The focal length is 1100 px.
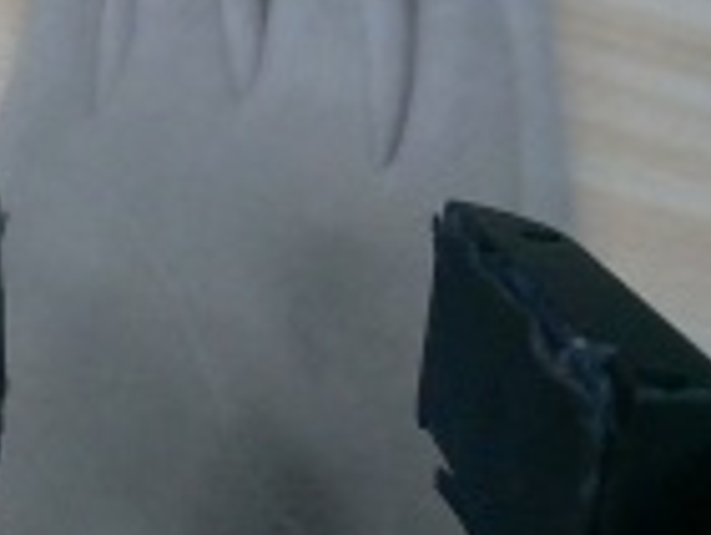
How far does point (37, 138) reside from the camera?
150 millimetres

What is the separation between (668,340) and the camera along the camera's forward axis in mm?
83

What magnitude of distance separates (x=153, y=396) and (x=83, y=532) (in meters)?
0.018

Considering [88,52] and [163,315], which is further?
[88,52]

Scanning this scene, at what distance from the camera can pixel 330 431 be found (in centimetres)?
13.4

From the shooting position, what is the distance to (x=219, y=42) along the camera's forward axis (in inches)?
6.30

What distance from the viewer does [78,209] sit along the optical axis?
0.144 m

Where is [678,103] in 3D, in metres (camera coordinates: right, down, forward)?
(0.050, -0.026, 0.190)

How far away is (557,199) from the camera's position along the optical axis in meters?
0.161

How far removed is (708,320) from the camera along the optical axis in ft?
0.555

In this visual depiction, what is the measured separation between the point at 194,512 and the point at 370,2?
0.271ft

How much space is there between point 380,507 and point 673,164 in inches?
3.24

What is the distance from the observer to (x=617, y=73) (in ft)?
0.629

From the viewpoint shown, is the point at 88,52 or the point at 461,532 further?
the point at 88,52

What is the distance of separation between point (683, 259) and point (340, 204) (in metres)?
0.056

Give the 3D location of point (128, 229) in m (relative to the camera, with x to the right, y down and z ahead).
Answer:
(-0.030, -0.005, 0.143)

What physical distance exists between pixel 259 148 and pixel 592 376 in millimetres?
79

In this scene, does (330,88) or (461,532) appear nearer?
(461,532)

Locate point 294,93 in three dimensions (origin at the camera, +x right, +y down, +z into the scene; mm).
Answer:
(-9, -24, 156)

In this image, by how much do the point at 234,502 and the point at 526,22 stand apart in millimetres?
88

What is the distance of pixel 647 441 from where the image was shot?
0.253ft
